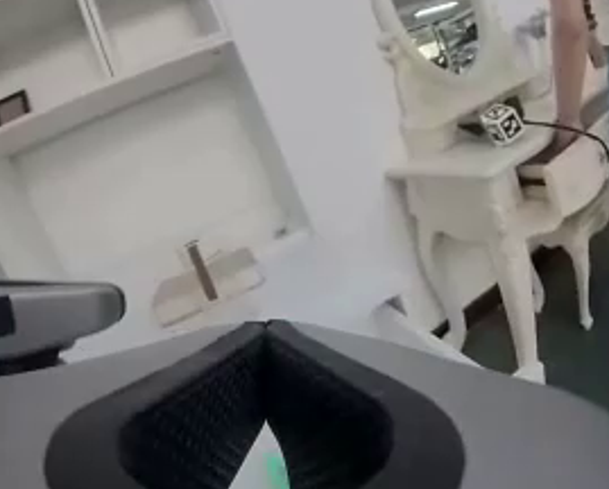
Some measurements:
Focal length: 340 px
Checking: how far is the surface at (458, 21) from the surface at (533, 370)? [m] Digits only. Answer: 1.217
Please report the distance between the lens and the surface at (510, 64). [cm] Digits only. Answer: 111.7
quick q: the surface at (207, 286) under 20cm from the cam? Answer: nope
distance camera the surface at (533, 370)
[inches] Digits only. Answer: 35.5
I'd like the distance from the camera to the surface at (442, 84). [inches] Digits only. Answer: 40.9
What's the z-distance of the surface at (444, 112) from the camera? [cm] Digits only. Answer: 98.7
